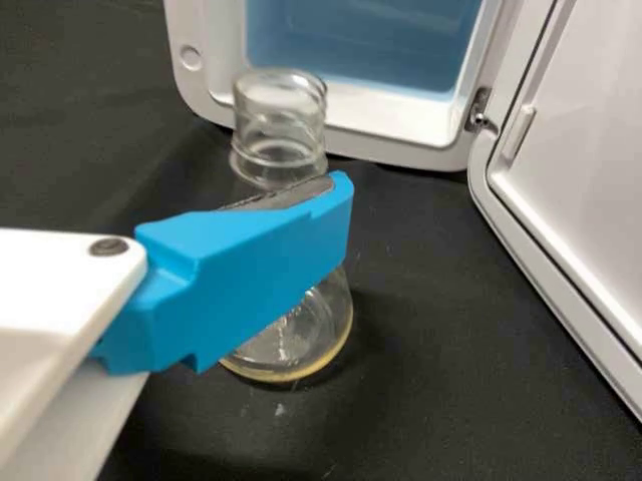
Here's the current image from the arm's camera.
Q1. What's the camera's distance to the point at column 360, row 315 in cm? No need to be exact.
A1. 25 centimeters or so.

Q2. the point at column 157, row 111 further than 85 centimeters from cam
A2. no

Q3. If you measured from the camera, how much farther would the point at column 325, row 67 be than the point at column 504, row 395 in cm? No need to be exact.
A3. Close to 23 centimeters.

Q4. Checking: how far is the point at column 246, row 57 from my camera right now in cm? No need to be exact.
A4. Close to 42 centimeters.

Q5. how far is the point at column 157, row 111 from the point at column 393, row 20 in real life
Use cm. No need to be exact.
A5. Around 28 centimeters.

Q6. Estimate how far from the lens the point at column 393, row 20 is. Use cm. No need to be exact.
A6. Close to 49 centimeters.

Q7. How far apart, point to point, are the point at column 325, row 67 and the point at column 246, row 57 in cm? No need to be exact.
A7. approx 8 centimeters

